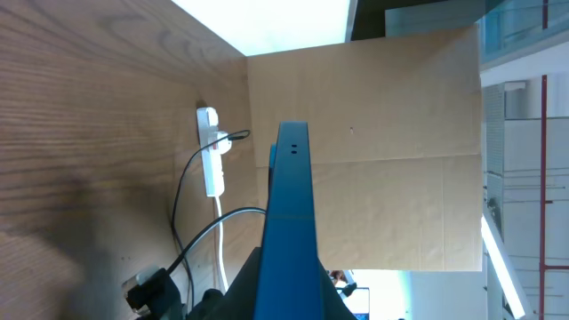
Question: Need to know the nearer one: point (491, 236) or point (302, 66). Reply in plain English.
Answer: Between point (491, 236) and point (302, 66), the one more in the foreground is point (302, 66).

Question: Need to know the nearer one: point (498, 138) or point (452, 288). Reply in plain English.
Answer: Between point (498, 138) and point (452, 288), the one more in the foreground is point (498, 138).

Question: Need to know the nearer one: point (399, 225) or point (538, 275). Reply in plain English.
Answer: Between point (399, 225) and point (538, 275), the one more in the foreground is point (399, 225).

Question: Please give distance of point (491, 236) from point (302, 66). Reply in plain English.
Answer: The 3D distance between point (491, 236) and point (302, 66) comes to 10.0 feet.

Question: Determine the distance from point (452, 288) to point (399, 225). Reply in plain English.
Answer: The Euclidean distance from point (452, 288) to point (399, 225) measures 10.7 feet.

Question: the depth at point (263, 88)? Reply in plain English.
Answer: Point (263, 88) sits 3.4 feet from the camera.

Question: Can you estimate how far point (498, 138) is from point (538, 275)? Reply in plain English.
Answer: Point (538, 275) and point (498, 138) are 4.8 feet apart.

